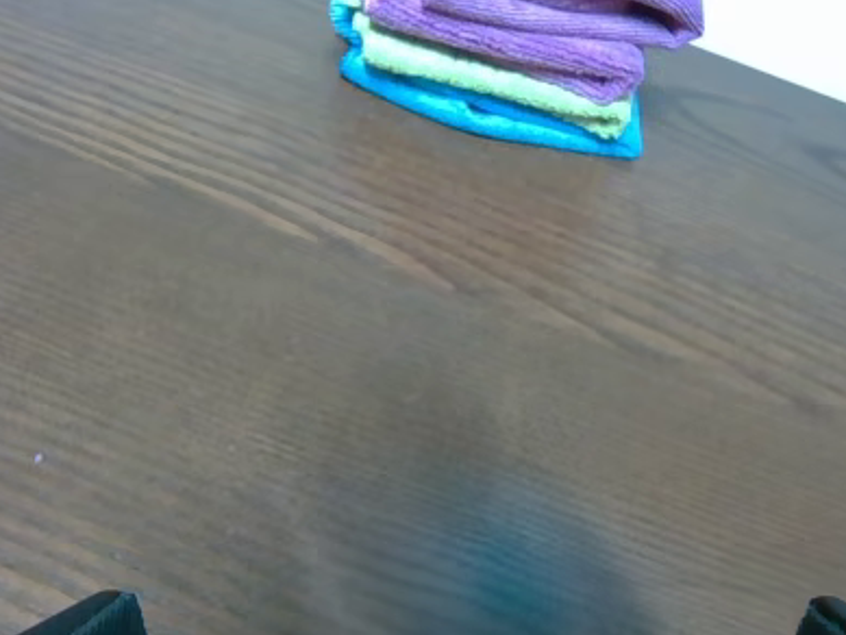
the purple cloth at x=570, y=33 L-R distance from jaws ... 2.1in to the right
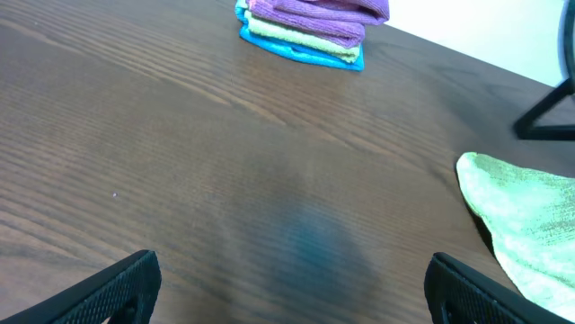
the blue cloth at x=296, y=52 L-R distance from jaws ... 0.4in to the right
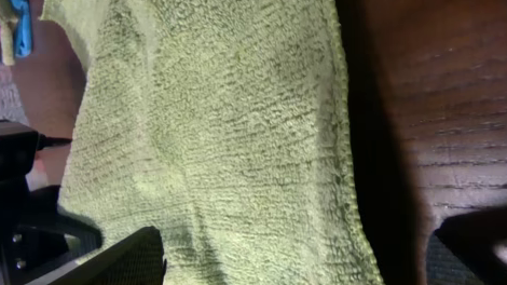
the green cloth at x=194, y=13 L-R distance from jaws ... 1.5in to the left
